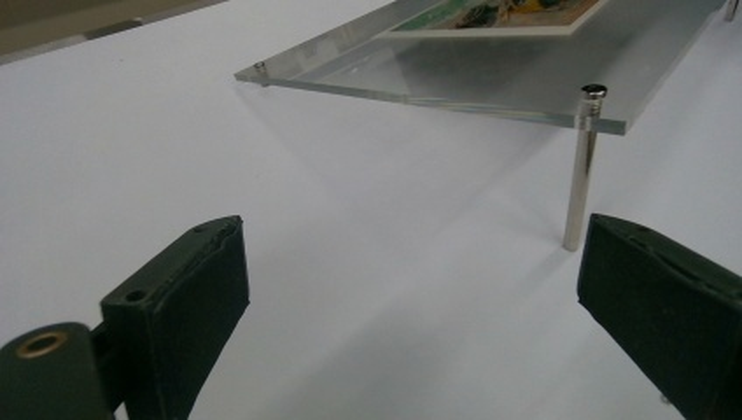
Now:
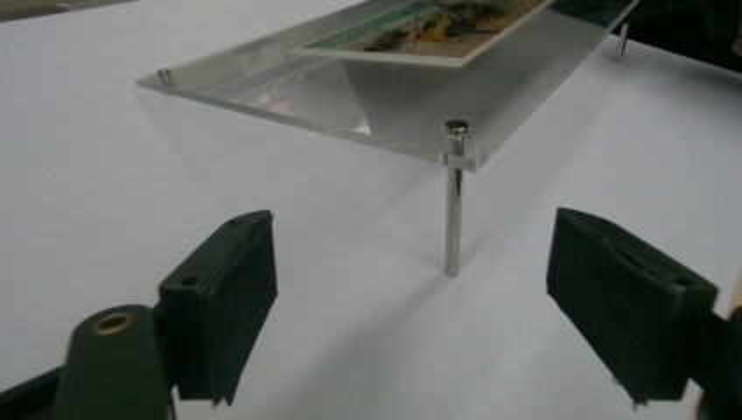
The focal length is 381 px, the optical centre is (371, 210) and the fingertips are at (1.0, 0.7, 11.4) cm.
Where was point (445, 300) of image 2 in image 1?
[563, 276]
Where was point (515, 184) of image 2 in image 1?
[629, 156]
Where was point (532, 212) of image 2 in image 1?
[653, 184]
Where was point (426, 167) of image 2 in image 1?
[530, 141]
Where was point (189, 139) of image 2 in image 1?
[290, 126]
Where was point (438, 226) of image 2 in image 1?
[550, 201]
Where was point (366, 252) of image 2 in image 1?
[477, 228]
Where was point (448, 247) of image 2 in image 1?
[570, 220]
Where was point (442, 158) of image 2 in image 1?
[578, 123]
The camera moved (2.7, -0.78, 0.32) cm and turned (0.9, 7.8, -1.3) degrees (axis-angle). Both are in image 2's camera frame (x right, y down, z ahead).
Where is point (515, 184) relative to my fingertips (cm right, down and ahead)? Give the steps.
Match in image 1: (629, 156)
Lens distortion: small
Corrected for the turn = (629, 156) rotated by (-0.9, -7.8, 1.3) degrees = (560, 171)
Disparity in x = 560 - 515 = 45 px
Pixels from centre = 560 - 371 = 189 px
Depth = (focal length · move right - pixels from centre · move ahead) / disparity = (381 · 2.7 - 189 · 0.32) / 45 = (1028.7 - 60.48) / 45 = 968.22 / 45 = 21.5 cm
Right of the camera = (x - centre x) · depth / focal length = (515 - 371) · 21.5 / 381 = 8.1 cm
Down from the camera = (y - centre y) · depth / focal length = (184 - 210) · 21.5 / 381 = -1.5 cm
Offset = (right, down, depth) - fingertips = (8.1, -1.5, 21.5) - (1.0, 0.7, 11.4) = (7.1, -2.2, 10.1) cm
Would the fingertips close on that exact spot? no
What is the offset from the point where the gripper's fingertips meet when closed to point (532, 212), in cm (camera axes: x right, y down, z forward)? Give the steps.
Match in image 1: (653, 184)
Lens distortion: small
Corrected for the turn = (653, 184) rotated by (-0.9, -7.8, 1.3) degrees = (580, 197)
Disparity in x = 580 - 532 = 48 px
Pixels from centre = 580 - 371 = 209 px
Depth = (focal length · move right - pixels from centre · move ahead) / disparity = (381 · 2.7 - 209 · 0.32) / 48 = (1028.7 - 66.88) / 48 = 961.82 / 48 = 20.0 cm
Right of the camera = (x - centre x) · depth / focal length = (532 - 371) · 20.0 / 381 = 8.5 cm
Down from the camera = (y - centre y) · depth / focal length = (212 - 210) · 20.0 / 381 = 0.1 cm
Offset = (right, down, depth) - fingertips = (8.5, 0.1, 20.0) - (1.0, 0.7, 11.4) = (7.5, -0.6, 8.6) cm
Would the fingertips close on that exact spot? no
